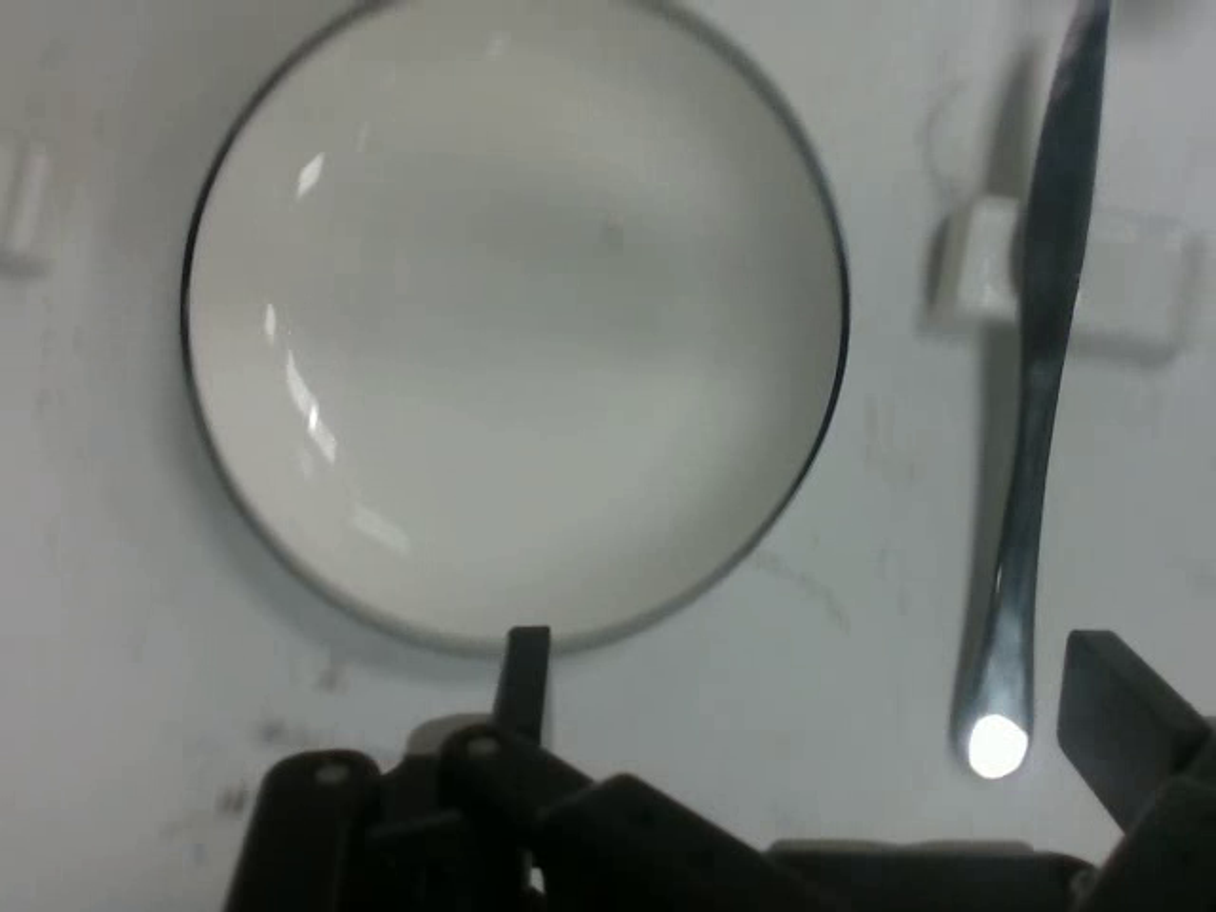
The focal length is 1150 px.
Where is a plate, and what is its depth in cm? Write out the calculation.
Pixel: (517, 289)
Endpoints: (183, 323), (846, 323)
Apparent size = 846 - 183 = 663 px
Real size: about 17.7 cm
Distance = focal length * real size / apparent size = 1150 * 17.7 / 663 = 30.7 cm
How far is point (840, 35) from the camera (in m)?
0.34
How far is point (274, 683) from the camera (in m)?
0.33
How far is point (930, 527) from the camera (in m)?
0.34
